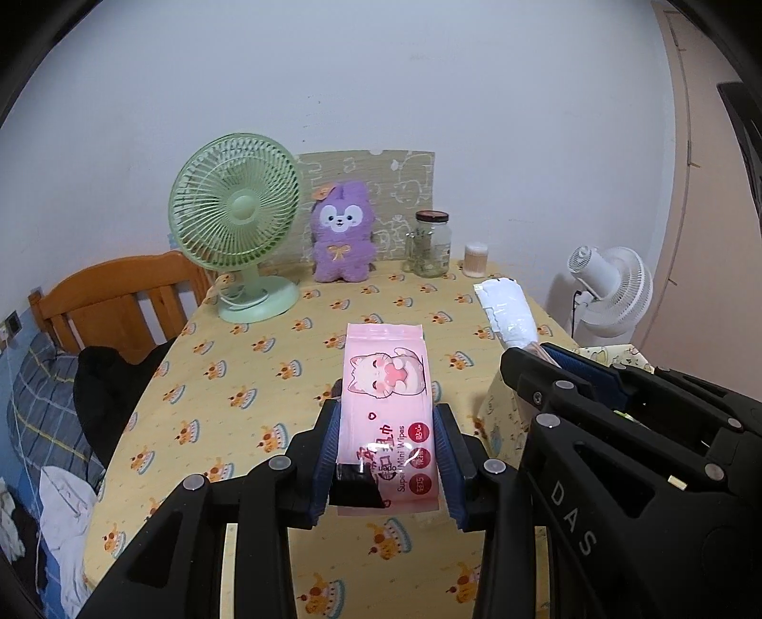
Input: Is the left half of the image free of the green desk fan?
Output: No
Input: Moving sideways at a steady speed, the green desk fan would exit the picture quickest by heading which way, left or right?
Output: Left
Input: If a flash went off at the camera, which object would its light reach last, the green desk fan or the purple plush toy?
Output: The purple plush toy
